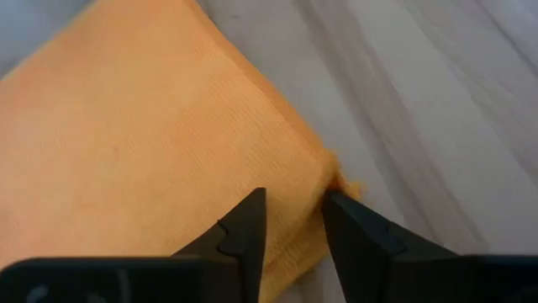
wrist-cam gripper alignment to the orange cloth at (150, 127): 73 millimeters to the left, 20 millimeters up.
